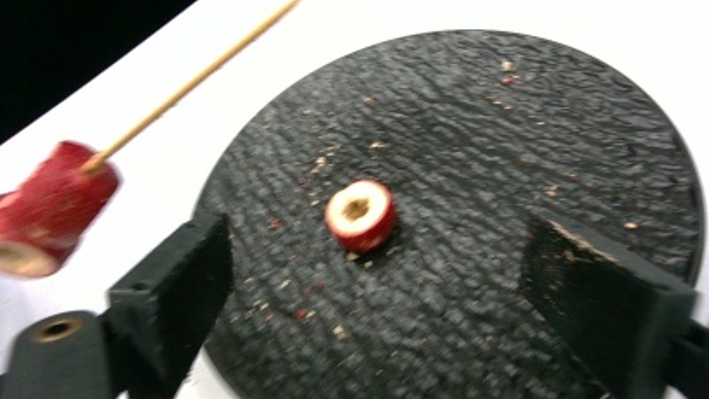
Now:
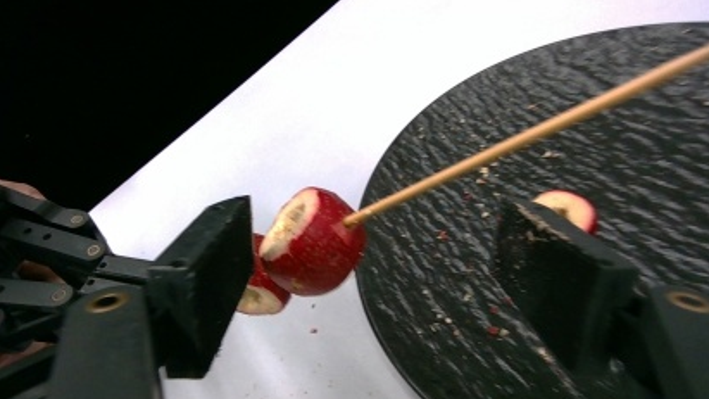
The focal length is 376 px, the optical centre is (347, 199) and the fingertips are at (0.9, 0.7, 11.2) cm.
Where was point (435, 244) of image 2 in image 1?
[267, 233]
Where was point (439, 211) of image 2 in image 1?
[275, 200]
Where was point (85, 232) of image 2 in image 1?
out of view
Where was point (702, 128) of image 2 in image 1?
[490, 124]
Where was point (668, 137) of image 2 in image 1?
[466, 131]
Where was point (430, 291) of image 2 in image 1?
[254, 278]
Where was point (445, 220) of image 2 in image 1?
[280, 209]
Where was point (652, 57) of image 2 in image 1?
[463, 59]
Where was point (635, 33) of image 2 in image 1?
[452, 36]
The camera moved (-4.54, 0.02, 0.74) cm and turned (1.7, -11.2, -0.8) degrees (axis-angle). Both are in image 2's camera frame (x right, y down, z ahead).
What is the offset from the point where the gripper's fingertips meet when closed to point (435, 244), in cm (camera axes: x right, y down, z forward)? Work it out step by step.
In image 1: (267, 233)
Lens distortion: small
Without the rotation = (267, 233) rotated by (-1.7, 11.2, 0.8) degrees = (341, 243)
Disparity in x = 341 - 435 = -94 px
Pixels from centre = 341 - 347 = -6 px
Depth = (focal length * move right - pixels from centre * move ahead) / disparity = (376 * (-4.54) - (-6) * 0.74) / (-94) = (-1707.04 - (-4.44)) / (-94) = -1702.6 / (-94) = 18.1 cm
Right of the camera = (x - centre x) * depth / focal length = (435 - 347) * 18.1 / 376 = 4.2 cm
Down from the camera = (y - centre y) * depth / focal length = (244 - 199) * 18.1 / 376 = 2.2 cm
From the fingertips = (right, down, depth) - fingertips = (4.2, 2.2, 18.1) - (0.9, 0.7, 11.2) = (3.3, 1.5, 6.9) cm
Between the fingers? no
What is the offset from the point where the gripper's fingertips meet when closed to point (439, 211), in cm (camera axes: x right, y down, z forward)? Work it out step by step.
In image 1: (275, 200)
Lens distortion: small
Without the rotation = (275, 200) rotated by (-1.7, 11.2, 0.8) degrees = (349, 211)
Disparity in x = 349 - 439 = -90 px
Pixels from centre = 349 - 347 = 2 px
Depth = (focal length * move right - pixels from centre * move ahead) / disparity = (376 * (-4.54) - 2 * 0.74) / (-90) = (-1707.04 - 1.48) / (-90) = -1708.52 / (-90) = 19.0 cm
Right of the camera = (x - centre x) * depth / focal length = (439 - 347) * 19.0 / 376 = 4.6 cm
Down from the camera = (y - centre y) * depth / focal length = (211 - 199) * 19.0 / 376 = 0.6 cm
From the fingertips = (right, down, depth) - fingertips = (4.6, 0.6, 19.0) - (0.9, 0.7, 11.2) = (3.7, -0.1, 7.8) cm
Between the fingers? no
